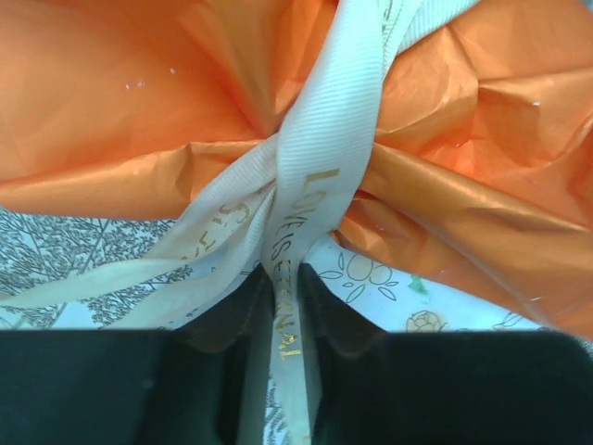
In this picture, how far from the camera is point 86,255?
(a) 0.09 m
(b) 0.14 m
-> b
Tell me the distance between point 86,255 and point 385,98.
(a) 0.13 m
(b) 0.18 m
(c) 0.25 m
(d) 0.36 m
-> a
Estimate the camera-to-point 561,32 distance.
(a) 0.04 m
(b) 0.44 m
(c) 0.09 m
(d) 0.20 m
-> c
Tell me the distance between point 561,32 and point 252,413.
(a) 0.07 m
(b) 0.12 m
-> b
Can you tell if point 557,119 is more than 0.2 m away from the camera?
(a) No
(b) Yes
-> a
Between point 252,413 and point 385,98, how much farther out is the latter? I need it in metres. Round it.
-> 0.02 m.
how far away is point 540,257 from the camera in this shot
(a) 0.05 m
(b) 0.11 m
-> b
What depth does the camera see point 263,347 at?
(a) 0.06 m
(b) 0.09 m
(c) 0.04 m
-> b
